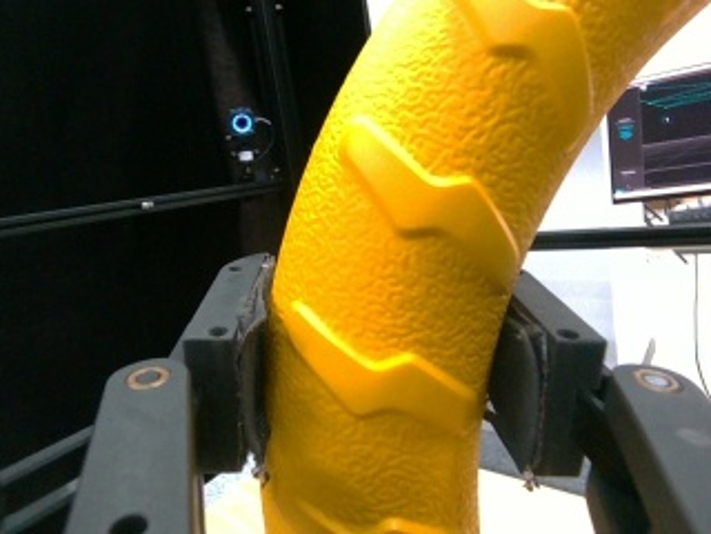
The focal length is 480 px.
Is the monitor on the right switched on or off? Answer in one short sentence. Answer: The monitor is switched on.
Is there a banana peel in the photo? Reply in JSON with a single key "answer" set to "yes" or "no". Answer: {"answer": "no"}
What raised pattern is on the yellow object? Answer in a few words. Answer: Raised zigzag ridges
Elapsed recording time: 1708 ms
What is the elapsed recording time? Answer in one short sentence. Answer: The elapsed recording time is 1708 ms.
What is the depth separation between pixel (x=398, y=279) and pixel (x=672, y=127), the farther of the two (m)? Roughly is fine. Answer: 1.3
